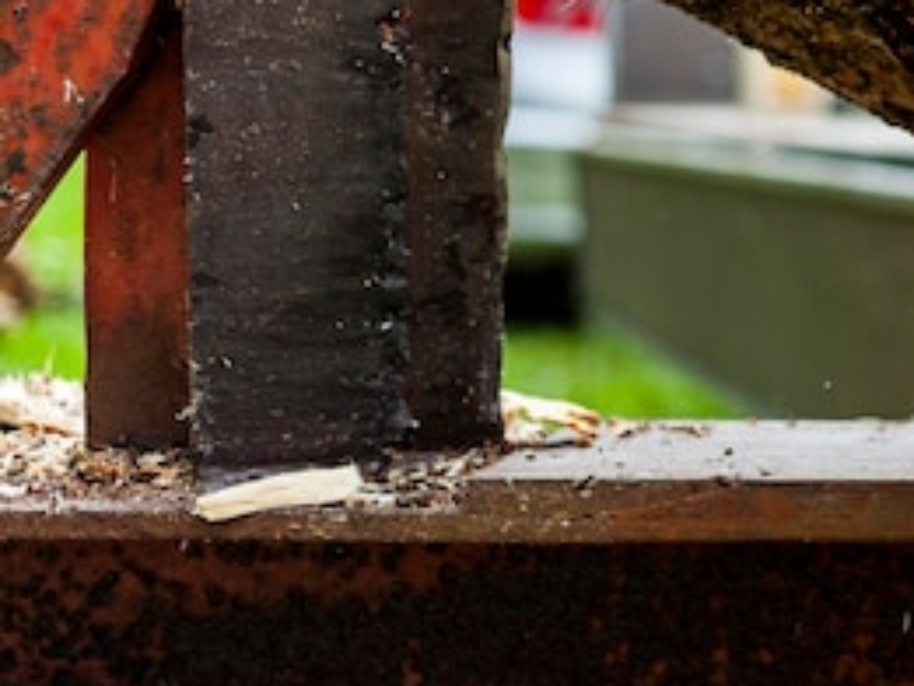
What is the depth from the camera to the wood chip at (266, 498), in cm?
153.4
